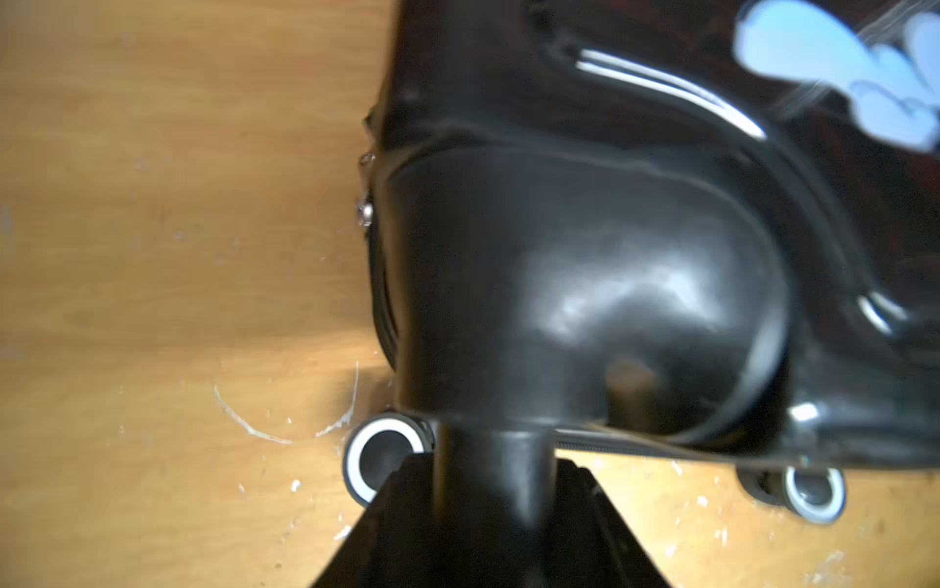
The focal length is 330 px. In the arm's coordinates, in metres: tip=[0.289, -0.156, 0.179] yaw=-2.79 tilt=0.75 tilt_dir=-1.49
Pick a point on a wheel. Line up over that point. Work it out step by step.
Wheel: pixel (389, 437)
Where the gripper would land: (420, 419)
Gap right in the picture ≈ -0.024 m
Gap up in the picture ≈ -0.006 m
Picture right, in the arm's axes = (cos(yaw), sin(yaw)) = (cos(-2.79), sin(-2.79)) = (-0.939, -0.344)
Picture up, in the arm's axes = (-sin(yaw), cos(yaw)) = (0.344, -0.939)
Move = gap right · picture right + gap up · picture up = -0.024 · (-0.939, -0.344) + (-0.006) · (0.344, -0.939) = (0.020, 0.014) m
Goal = tip + move = (0.289, -0.156) + (0.020, 0.014) = (0.309, -0.142) m
Length of the move = √(0.020² + 0.014²) = 0.024 m
Lined up already (within 0.02 m)? 0.024 ≥ 0.02, so no
